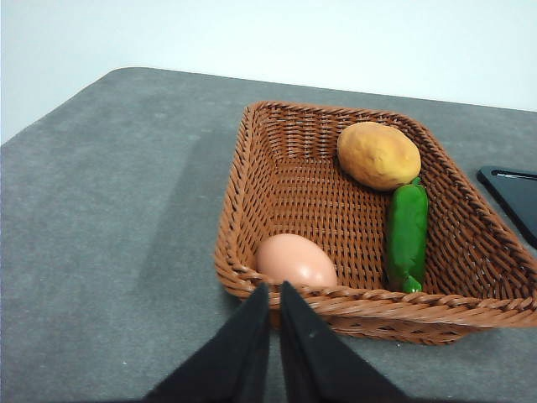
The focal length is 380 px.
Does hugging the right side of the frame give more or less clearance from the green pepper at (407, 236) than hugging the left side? less
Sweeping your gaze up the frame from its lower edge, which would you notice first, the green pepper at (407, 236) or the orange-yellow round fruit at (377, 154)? the green pepper
